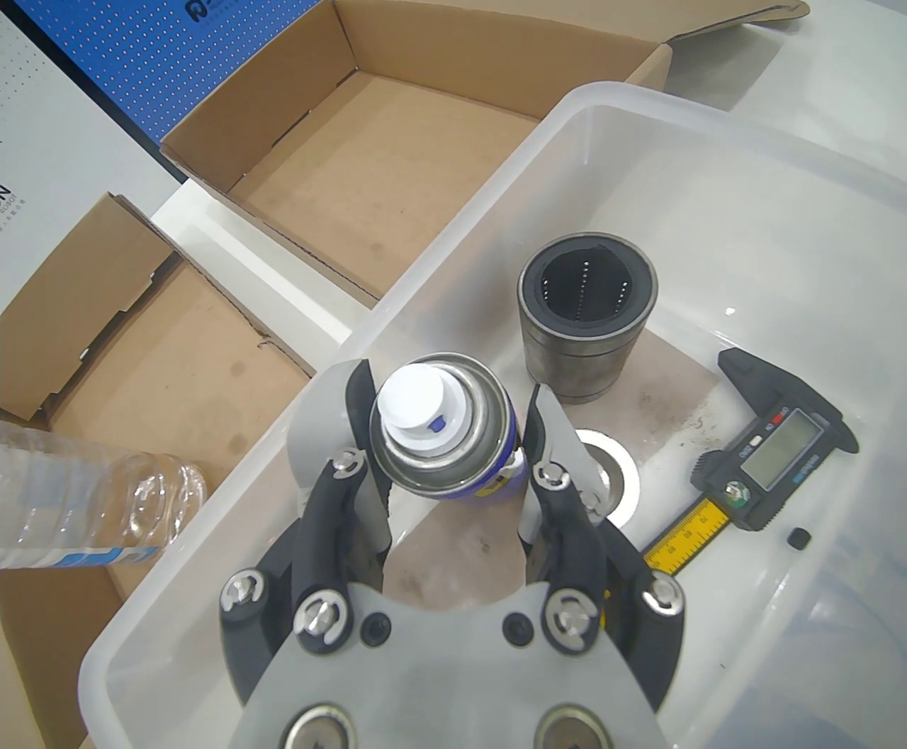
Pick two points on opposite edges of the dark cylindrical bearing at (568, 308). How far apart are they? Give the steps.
Real size ≈ 4.9 cm
Endpoints: (518, 283), (634, 341)
Size in pixels = sqrt((634 - 518)^2 + (341 - 283)^2) = 130 px
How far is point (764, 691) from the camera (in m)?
0.122
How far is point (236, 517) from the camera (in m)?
0.112
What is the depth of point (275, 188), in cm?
30.6
